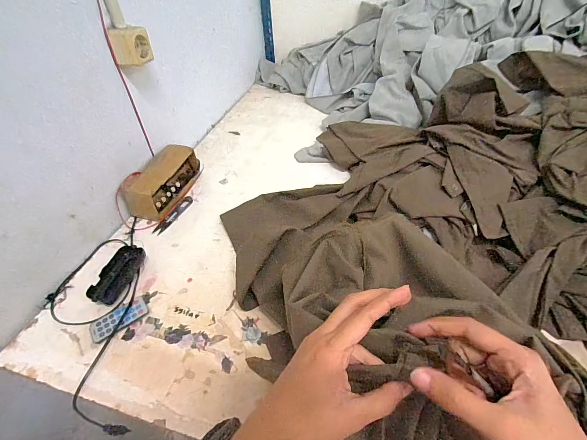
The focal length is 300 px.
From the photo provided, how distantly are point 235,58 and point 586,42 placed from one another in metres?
0.919

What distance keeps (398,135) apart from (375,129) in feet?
0.205

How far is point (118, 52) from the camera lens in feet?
1.758

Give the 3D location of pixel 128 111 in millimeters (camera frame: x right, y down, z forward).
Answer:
(-328, -217, 595)

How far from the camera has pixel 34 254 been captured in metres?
0.485

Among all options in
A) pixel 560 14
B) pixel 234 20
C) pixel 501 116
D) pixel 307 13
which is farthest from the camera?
pixel 307 13

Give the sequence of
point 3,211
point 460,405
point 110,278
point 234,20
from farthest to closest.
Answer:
1. point 234,20
2. point 110,278
3. point 3,211
4. point 460,405

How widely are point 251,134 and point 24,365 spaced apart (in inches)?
27.14

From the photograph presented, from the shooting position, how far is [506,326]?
317 millimetres

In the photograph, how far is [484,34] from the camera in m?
0.792

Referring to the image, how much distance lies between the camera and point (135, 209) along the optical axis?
0.621 meters

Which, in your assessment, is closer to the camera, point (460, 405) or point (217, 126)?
point (460, 405)

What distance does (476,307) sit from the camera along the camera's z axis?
338mm

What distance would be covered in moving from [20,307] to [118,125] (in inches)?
13.99

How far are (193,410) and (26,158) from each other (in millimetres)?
440

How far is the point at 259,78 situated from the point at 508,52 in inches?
29.78

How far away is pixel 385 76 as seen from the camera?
811mm

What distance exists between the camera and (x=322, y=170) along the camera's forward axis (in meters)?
0.739

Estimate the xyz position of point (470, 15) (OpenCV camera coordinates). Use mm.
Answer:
(472, -544, 795)

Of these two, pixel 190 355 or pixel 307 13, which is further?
pixel 307 13

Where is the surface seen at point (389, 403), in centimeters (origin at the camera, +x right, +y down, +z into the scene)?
(7.4, 14.3, 23.2)

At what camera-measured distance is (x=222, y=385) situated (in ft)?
1.359

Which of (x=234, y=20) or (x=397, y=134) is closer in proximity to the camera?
(x=397, y=134)
